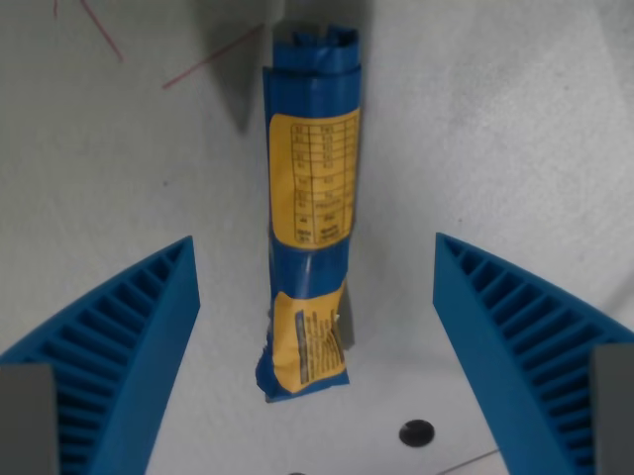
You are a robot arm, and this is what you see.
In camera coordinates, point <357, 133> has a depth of 212 millimeters.
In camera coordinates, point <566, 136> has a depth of 242 millimeters.
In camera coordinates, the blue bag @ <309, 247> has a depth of 222 millimeters.
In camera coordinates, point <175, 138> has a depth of 238 millimeters.
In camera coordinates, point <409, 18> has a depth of 221 millimeters.
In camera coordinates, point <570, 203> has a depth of 255 millimeters.
